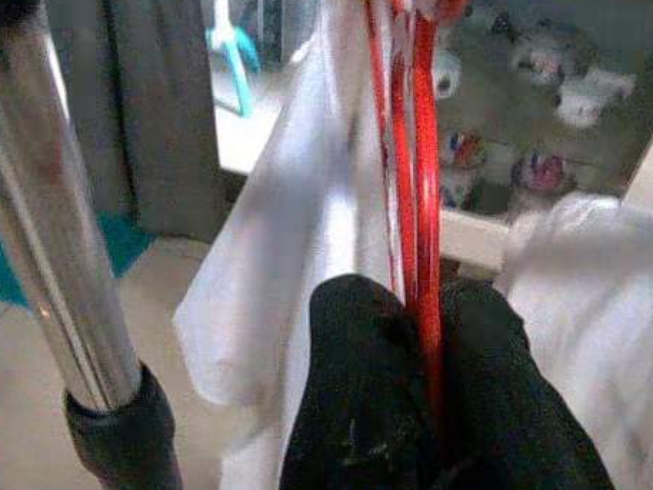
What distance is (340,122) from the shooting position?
18.8 centimetres

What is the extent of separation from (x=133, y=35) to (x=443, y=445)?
916mm

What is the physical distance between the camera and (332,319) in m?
0.080

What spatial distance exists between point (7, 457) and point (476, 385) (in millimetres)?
996

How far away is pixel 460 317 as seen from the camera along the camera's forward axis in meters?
0.077

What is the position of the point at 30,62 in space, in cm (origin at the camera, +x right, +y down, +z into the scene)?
(-5.2, -3.2, 10.5)

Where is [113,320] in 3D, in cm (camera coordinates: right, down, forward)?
(-5.9, 2.1, 16.5)

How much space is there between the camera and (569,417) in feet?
0.211

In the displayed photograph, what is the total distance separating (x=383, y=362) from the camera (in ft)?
0.227

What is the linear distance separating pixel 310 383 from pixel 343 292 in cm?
1.8

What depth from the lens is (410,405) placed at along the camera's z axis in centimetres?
6.5

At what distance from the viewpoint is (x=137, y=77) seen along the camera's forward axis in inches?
35.92

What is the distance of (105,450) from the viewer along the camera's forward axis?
0.627 ft

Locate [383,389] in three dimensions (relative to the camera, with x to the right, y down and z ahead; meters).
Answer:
(0.007, 0.017, 0.066)

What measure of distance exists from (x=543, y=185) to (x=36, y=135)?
2.028 ft

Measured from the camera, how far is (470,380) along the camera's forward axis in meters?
0.067
